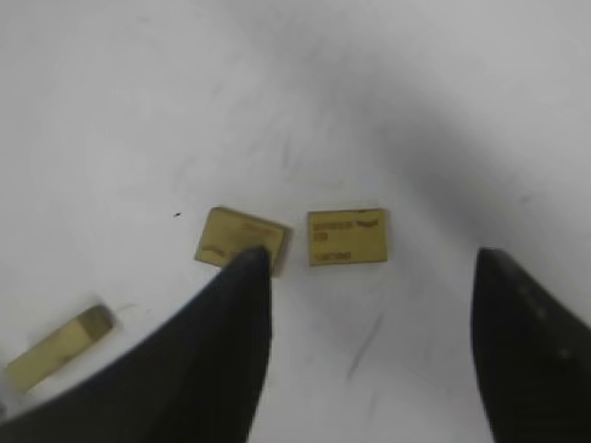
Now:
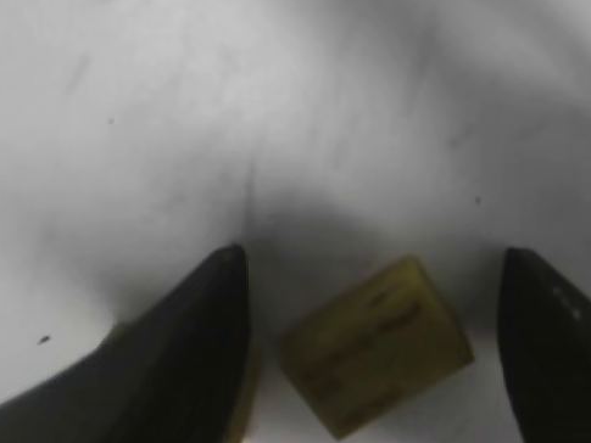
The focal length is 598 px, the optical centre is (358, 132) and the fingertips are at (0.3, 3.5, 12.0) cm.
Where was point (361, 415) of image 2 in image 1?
[328, 258]
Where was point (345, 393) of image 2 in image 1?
[326, 243]
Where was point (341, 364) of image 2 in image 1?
[332, 229]
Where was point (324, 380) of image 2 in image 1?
[321, 232]
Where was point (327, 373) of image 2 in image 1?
[324, 229]
